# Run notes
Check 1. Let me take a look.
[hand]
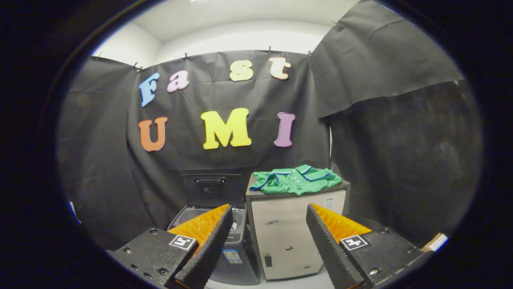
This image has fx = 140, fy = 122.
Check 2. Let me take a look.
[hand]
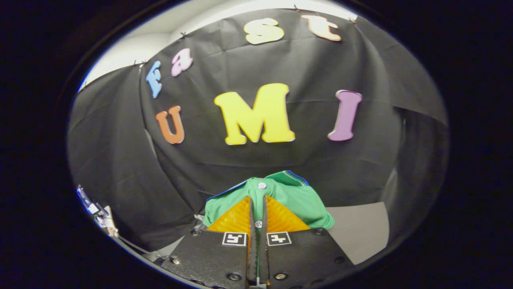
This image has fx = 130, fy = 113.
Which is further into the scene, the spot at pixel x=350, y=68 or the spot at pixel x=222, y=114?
the spot at pixel x=222, y=114
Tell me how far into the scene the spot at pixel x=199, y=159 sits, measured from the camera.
83.0 centimetres
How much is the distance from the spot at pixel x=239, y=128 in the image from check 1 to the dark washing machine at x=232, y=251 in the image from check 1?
89.1 centimetres
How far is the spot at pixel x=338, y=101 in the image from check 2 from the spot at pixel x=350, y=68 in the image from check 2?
20.6 centimetres
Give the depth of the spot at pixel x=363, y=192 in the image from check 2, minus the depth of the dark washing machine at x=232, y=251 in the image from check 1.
13.3 centimetres
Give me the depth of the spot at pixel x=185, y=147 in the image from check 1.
102.0 centimetres
